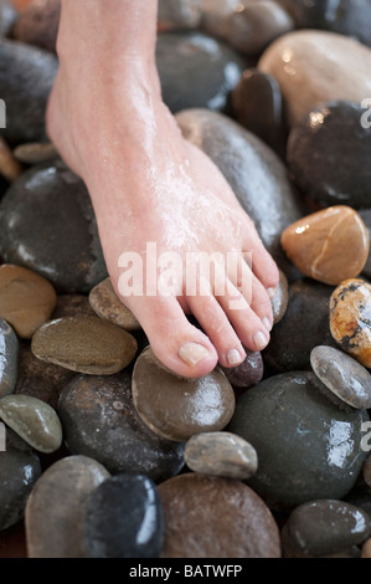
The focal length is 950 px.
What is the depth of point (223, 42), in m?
0.902
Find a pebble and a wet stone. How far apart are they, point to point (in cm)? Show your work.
Pebble: at (247, 174), depth ≈ 72.3 cm
Wet stone: at (114, 428), depth ≈ 56.7 cm
Offset across the image ≈ 19.3 cm
Depth offset = 72.3 − 56.7 = 15.6 cm
Distance = √(offset across the image² + depth offset²) = √(19.3² + 15.6²) = 24.8 cm
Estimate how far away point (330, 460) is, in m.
0.565
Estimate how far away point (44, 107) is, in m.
0.781
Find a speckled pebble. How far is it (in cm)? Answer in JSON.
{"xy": [221, 455], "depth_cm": 53.1}
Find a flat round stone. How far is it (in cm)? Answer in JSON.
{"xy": [216, 520], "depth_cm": 52.6}
